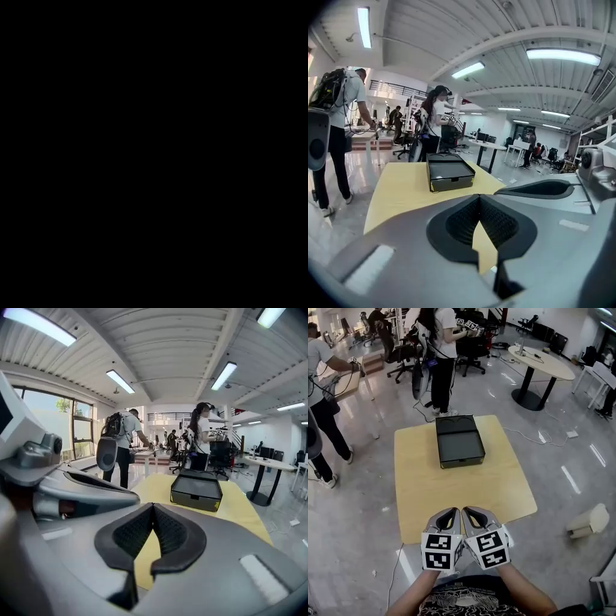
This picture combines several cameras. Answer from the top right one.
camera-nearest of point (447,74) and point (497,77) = Point (497,77).
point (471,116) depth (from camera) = 27.40 metres.
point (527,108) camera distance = 18.26 metres.
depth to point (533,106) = 16.71 metres.
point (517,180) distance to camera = 11.96 metres.
